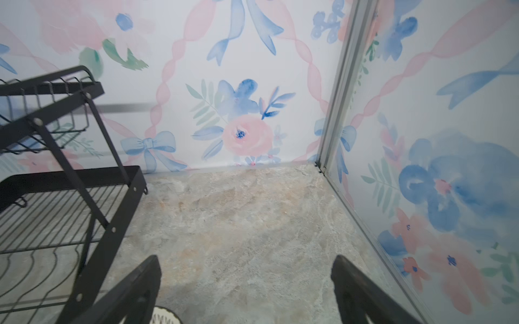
left or right of the gripper, the dish rack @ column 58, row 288?
=> left
what's the forward distance to the dish rack from the fingertips along the approach axis
Give it in m. No need to be exact.
=> 0.11
you need to point at the dish rack - up or down in your camera picture?
=> down
